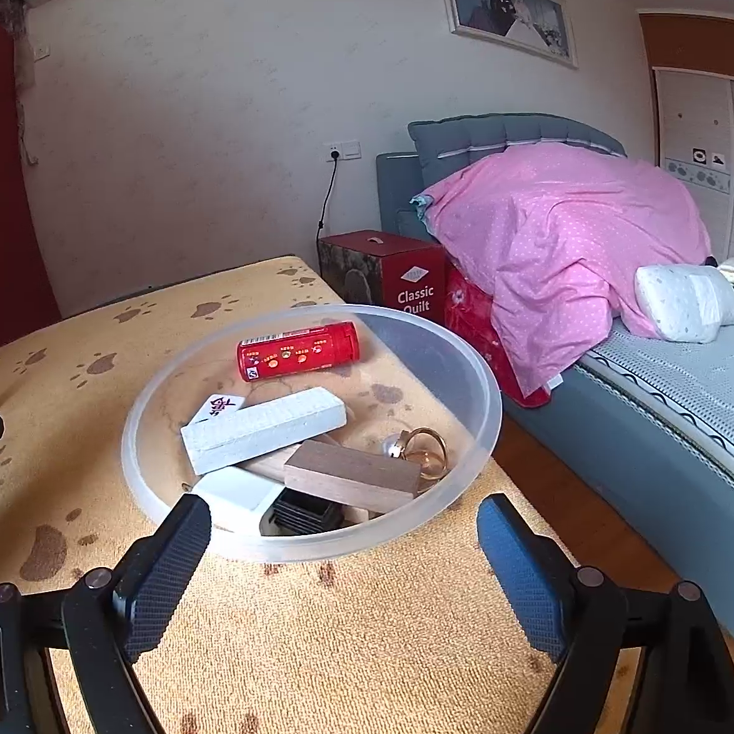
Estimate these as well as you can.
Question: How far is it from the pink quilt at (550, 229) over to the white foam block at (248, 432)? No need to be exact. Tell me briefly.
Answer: Around 104 cm, point to point.

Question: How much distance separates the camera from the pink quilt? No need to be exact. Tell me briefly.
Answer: Depth: 89 cm.

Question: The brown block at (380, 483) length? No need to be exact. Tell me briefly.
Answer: About 6 cm.

